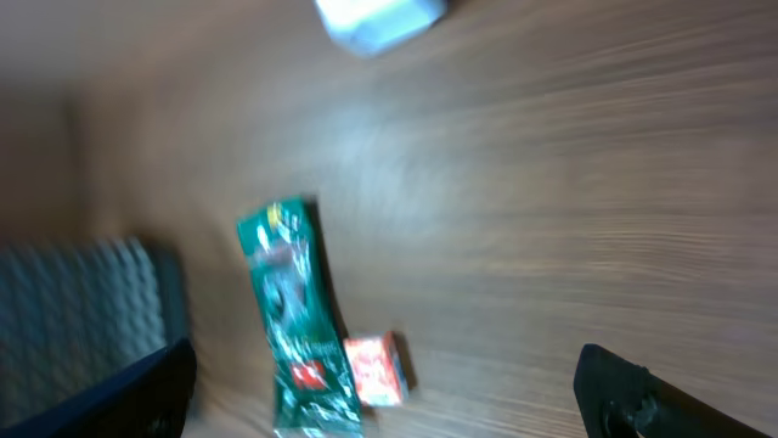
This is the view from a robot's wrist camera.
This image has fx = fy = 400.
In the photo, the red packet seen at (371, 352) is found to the left of the gripper.
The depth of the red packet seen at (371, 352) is 41.9 cm.
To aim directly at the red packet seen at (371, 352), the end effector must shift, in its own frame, down.
